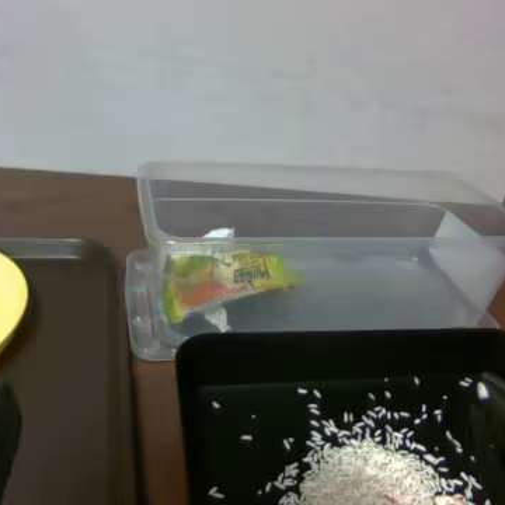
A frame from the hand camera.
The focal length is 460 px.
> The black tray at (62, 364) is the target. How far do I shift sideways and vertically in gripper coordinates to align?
11.9 centimetres to the left, then 12.9 centimetres down
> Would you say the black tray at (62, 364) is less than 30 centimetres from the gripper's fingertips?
yes
